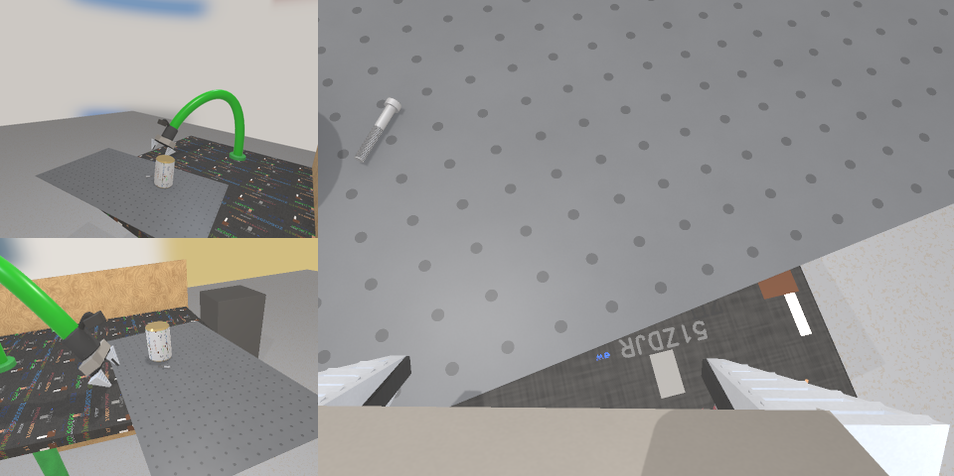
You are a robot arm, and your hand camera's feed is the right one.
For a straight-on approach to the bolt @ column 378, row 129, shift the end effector 9.9 centimetres left and 7.7 centimetres up.
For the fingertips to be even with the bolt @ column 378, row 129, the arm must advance 10.1 centimetres.
